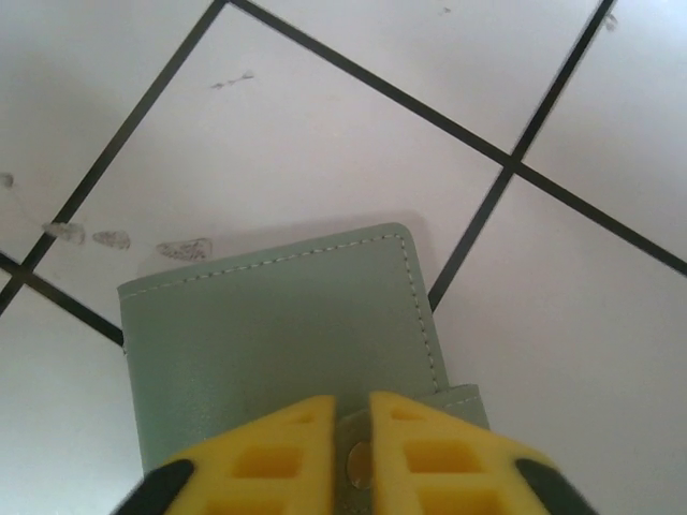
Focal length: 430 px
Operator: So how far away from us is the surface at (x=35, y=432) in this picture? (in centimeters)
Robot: The depth is 11.0 cm.
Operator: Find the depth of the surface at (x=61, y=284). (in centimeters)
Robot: About 11.5 cm from the camera.
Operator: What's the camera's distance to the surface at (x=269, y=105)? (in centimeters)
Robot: About 12.3 cm from the camera.
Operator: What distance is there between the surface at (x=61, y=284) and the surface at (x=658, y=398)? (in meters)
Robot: approx 0.167 m
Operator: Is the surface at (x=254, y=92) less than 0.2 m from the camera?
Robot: Yes.
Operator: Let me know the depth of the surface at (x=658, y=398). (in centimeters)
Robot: I'd say 11.6 cm.
